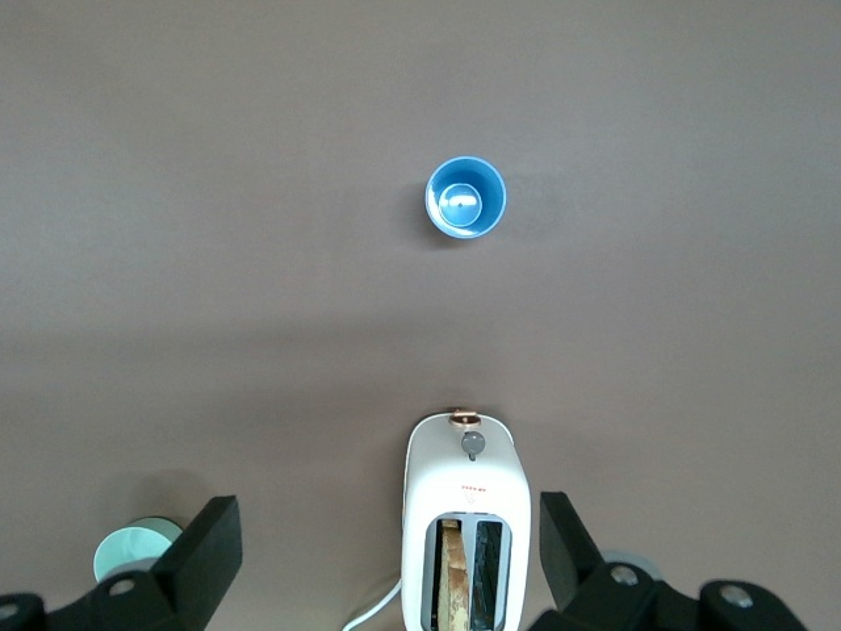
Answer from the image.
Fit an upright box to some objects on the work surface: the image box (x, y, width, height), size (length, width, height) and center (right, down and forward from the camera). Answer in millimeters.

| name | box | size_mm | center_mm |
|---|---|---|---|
| blue cup | [426, 156, 80, 83] | [83, 83, 80] | [51, -131, 586] |

